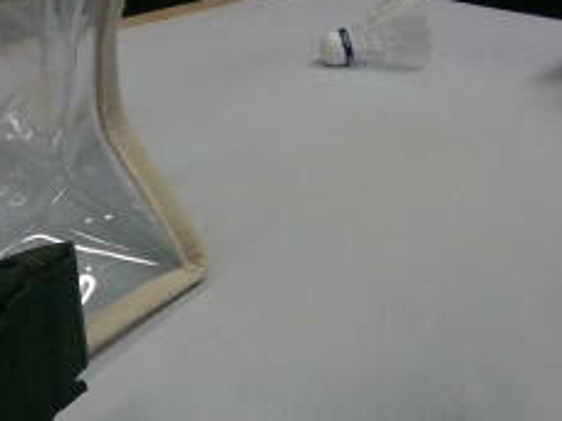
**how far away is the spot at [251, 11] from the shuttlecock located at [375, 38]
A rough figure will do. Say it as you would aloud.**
Eighteen centimetres.

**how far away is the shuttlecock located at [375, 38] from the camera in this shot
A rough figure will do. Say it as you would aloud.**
Forty-four centimetres.

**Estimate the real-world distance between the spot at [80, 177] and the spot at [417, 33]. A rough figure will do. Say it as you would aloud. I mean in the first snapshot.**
Twenty-nine centimetres.

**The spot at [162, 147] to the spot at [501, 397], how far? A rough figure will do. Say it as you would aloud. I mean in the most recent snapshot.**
Twenty-two centimetres.

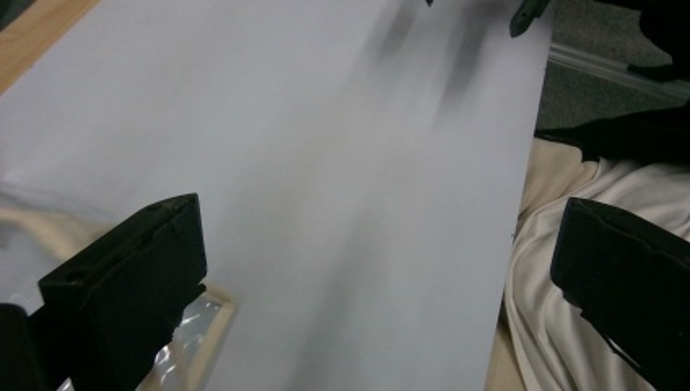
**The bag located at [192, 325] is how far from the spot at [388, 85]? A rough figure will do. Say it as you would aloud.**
Twenty-eight centimetres.

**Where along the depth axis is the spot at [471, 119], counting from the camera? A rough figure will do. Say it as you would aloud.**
Thirty-five centimetres.

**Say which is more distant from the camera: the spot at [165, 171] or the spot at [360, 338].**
The spot at [165, 171].

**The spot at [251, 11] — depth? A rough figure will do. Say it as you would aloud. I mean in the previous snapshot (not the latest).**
Fifty-seven centimetres.

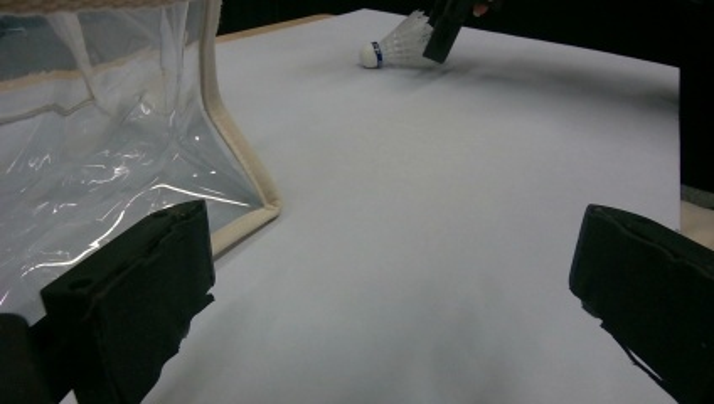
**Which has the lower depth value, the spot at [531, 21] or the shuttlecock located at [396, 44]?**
The shuttlecock located at [396, 44].

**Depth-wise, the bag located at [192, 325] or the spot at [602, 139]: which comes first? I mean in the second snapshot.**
The bag located at [192, 325].

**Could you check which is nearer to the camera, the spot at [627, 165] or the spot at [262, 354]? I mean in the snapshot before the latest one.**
The spot at [262, 354].

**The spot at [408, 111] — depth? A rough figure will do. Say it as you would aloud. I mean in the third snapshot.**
Thirty-three centimetres.

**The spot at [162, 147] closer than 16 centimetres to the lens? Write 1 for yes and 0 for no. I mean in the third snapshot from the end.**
0

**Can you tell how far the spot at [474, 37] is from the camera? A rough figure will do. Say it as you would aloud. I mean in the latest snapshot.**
Fifty-six centimetres.

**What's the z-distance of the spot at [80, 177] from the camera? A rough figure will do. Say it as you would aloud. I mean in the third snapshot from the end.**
Twenty-seven centimetres.

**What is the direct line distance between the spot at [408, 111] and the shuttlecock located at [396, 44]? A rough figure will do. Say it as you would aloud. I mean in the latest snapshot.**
Fourteen centimetres.

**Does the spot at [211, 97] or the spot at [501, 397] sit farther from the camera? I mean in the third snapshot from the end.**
The spot at [211, 97].

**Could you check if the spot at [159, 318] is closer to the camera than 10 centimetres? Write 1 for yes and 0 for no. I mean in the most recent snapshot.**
1

